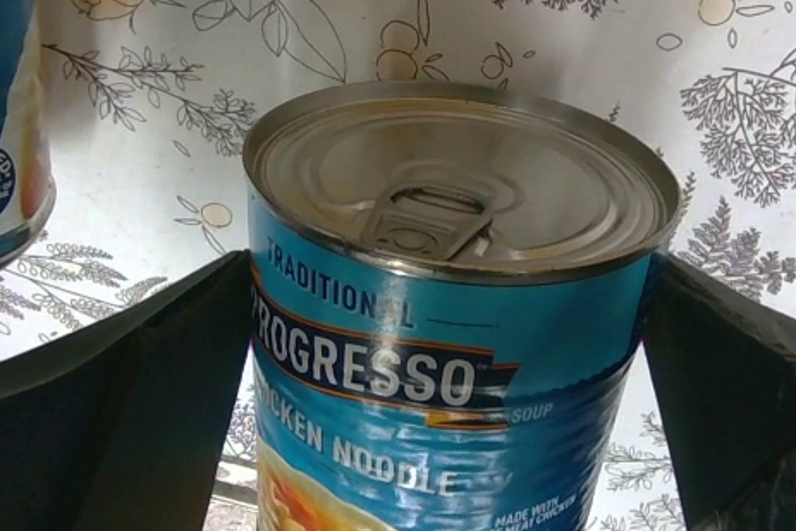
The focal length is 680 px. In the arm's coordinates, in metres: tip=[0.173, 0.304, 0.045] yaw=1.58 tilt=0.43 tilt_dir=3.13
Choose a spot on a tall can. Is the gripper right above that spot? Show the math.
Tall can: pixel (456, 238)
Going straight down, the gripper lands at: (446, 260)
Gap right in the image ≈ 0.002 m
Gap up in the image ≈ 0.023 m
Image right, in the arm's axes = (cos(yaw), sin(yaw)) = (cos(1.58), sin(1.58)) = (-0.009, 1.000)
Image up, in the arm's axes = (-sin(yaw), cos(yaw)) = (-1.000, -0.009)
Move = gap right × image right + gap up × image up = 0.002 × (-0.009, 1.000) + 0.023 × (-1.000, -0.009) = (-0.023, 0.002) m
Goal = tip + move = (0.173, 0.304) + (-0.023, 0.002) = (0.150, 0.306) m
Length of the move = √((-0.023)² + 0.002²) = 0.023 m
Lined up (within 0.02 m)? 0.023 ≥ 0.02, so no
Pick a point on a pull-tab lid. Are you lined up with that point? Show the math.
Pull-tab lid: pixel (453, 181)
Going straight down, the gripper lands at: (446, 260)
Gap right in the image ≈ 0.002 m
Gap up in the image ≈ 0.024 m
Image right, in the arm's axes = (cos(yaw), sin(yaw)) = (cos(1.58), sin(1.58)) = (-0.009, 1.000)
Image up, in the arm's axes = (-sin(yaw), cos(yaw)) = (-1.000, -0.009)
Move = gap right × image right + gap up × image up = 0.002 × (-0.009, 1.000) + 0.024 × (-1.000, -0.009) = (-0.024, 0.002) m
Goal = tip + move = (0.173, 0.304) + (-0.024, 0.002) = (0.149, 0.306) m
Length of the move = √((-0.024)² + 0.002²) = 0.024 m
Lined up (within 0.02 m)? 0.024 ≥ 0.02, so no
